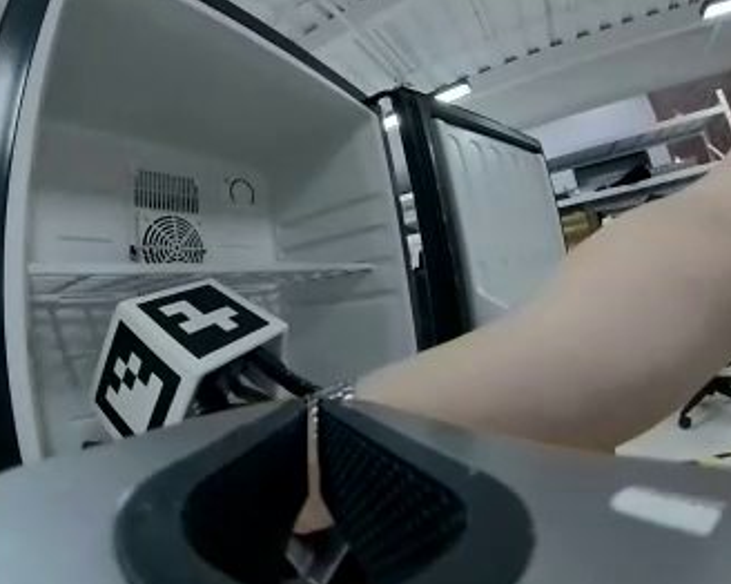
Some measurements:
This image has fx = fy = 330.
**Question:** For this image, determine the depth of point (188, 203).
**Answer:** 37.9 centimetres or so.

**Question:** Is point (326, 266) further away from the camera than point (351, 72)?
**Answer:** No

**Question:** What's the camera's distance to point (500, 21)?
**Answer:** Approximately 219.3 centimetres.

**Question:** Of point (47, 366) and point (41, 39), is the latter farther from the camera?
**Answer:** No

